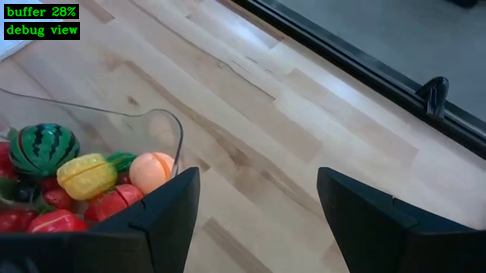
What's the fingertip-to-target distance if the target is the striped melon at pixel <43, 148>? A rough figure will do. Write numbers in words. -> twenty-six centimetres
